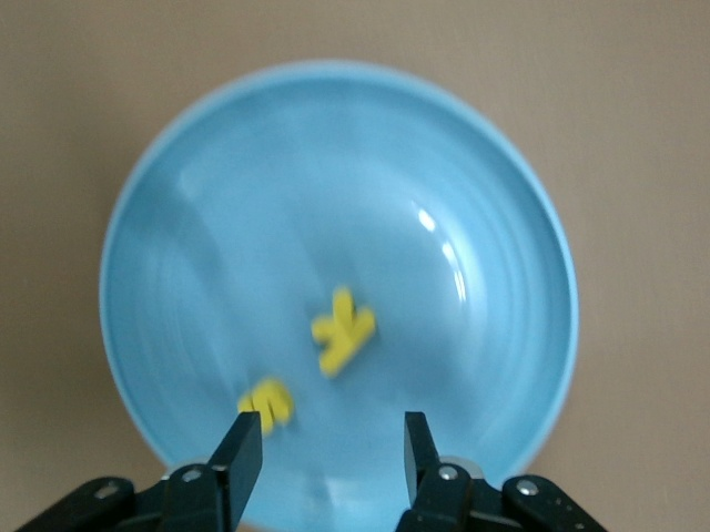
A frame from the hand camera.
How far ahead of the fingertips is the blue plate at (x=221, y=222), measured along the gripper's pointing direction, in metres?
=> 0.036 m forward.
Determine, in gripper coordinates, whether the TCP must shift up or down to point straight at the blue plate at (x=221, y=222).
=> In gripper coordinates, pointing straight at the blue plate at (x=221, y=222) requires the gripper to move up.
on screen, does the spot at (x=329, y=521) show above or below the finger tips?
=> The spot at (x=329, y=521) appears below the finger tips in the image.
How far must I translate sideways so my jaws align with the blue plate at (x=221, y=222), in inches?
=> 2.0 in left to line up with the blue plate at (x=221, y=222).
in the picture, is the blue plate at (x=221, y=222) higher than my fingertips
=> Yes.
